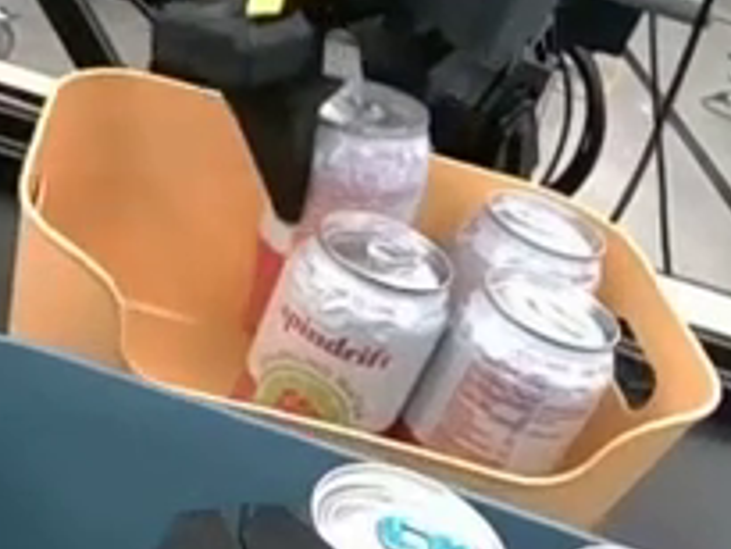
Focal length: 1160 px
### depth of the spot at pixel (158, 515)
34.2 centimetres.

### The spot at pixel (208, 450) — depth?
33.6 centimetres.

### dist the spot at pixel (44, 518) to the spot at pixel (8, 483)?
1.6 centimetres.

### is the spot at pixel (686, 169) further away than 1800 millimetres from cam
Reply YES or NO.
YES.

